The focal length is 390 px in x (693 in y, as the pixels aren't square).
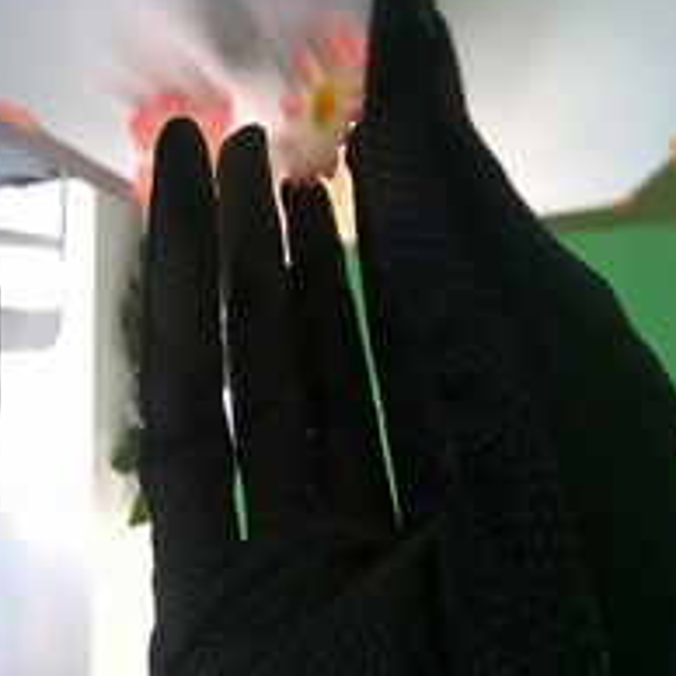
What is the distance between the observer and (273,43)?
0.125m

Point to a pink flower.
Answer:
(179,109)

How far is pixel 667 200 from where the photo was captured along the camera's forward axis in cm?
27.0

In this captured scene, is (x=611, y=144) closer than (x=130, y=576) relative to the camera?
Yes

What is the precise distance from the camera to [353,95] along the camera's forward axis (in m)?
0.134

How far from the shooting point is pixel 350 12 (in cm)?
11.4

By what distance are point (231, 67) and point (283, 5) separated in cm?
3.2

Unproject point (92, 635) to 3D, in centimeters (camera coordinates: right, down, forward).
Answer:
(-153.6, 104.7, 247.6)

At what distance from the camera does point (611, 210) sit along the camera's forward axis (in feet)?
0.955

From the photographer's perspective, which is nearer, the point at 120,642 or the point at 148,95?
the point at 148,95

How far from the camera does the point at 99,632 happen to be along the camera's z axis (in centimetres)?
245.4

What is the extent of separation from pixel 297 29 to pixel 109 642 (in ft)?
9.754

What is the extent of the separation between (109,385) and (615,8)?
9.751ft

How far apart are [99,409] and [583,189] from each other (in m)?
2.876

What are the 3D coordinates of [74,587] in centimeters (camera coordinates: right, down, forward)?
(-166.4, 88.6, 250.0)

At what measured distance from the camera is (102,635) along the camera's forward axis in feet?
8.069

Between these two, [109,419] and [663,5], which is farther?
[109,419]

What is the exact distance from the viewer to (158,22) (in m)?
0.117

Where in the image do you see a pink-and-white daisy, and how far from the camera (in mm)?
(322, 102), 134 mm
